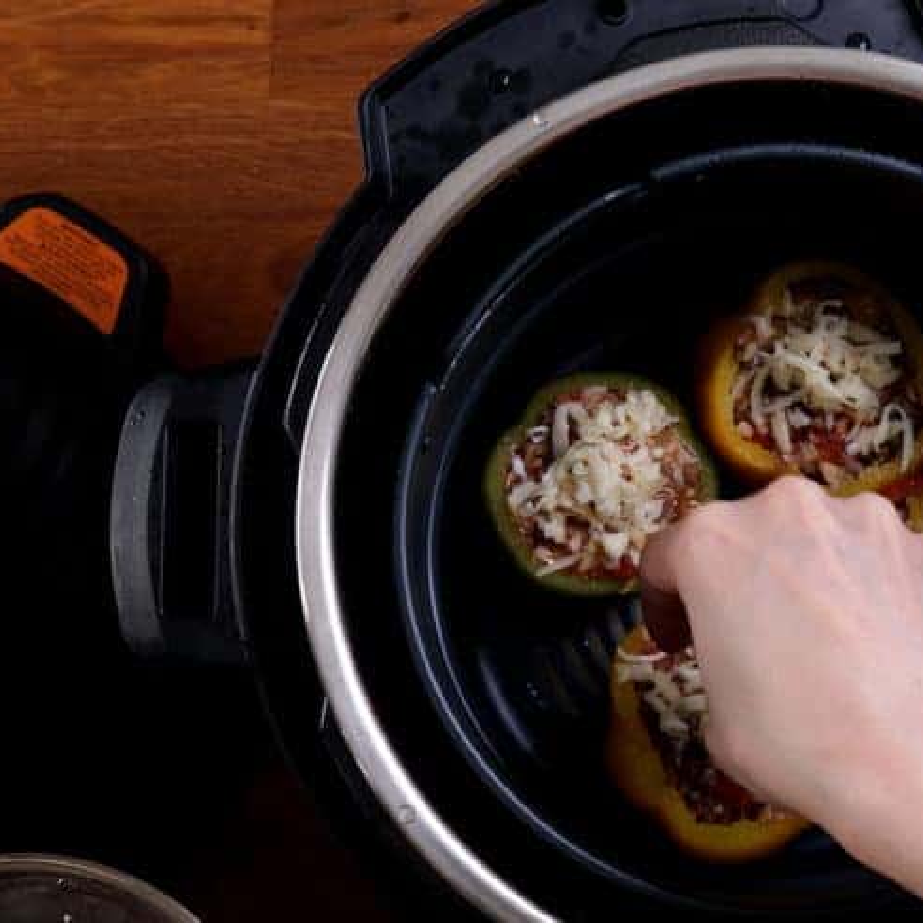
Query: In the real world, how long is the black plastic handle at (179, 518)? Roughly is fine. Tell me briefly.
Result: 72 millimeters or so.
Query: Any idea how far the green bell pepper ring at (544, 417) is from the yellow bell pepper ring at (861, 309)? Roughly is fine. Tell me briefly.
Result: They're about 98 millimeters apart.
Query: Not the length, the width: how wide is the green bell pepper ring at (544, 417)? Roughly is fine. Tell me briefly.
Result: Looks like 66 millimeters.
